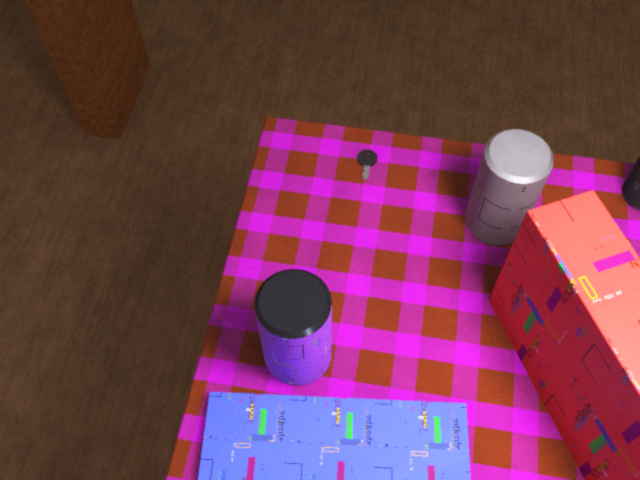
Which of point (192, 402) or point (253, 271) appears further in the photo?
point (253, 271)

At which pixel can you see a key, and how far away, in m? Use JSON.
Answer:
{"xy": [366, 161], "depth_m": 0.829}

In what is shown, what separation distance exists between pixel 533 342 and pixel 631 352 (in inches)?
5.41

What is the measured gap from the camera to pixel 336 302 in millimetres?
738

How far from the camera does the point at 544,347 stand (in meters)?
0.641

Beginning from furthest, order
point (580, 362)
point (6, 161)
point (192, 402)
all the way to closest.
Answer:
point (6, 161), point (192, 402), point (580, 362)

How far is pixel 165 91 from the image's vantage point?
6.960ft

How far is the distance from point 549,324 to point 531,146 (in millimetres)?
178

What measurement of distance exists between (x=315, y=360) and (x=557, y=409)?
226 mm

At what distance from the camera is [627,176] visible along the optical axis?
79.4 cm

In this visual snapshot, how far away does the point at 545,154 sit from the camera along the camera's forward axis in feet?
2.238

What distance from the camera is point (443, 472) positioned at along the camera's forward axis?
2.092 feet

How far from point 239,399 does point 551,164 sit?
0.370 metres

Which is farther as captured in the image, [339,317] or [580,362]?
[339,317]

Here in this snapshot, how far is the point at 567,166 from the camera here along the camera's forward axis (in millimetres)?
826

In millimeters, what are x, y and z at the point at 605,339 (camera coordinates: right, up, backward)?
(214, -74, -534)

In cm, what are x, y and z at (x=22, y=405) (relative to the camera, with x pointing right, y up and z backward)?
(-67.8, -37.7, -162.7)

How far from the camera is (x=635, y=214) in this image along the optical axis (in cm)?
79.1
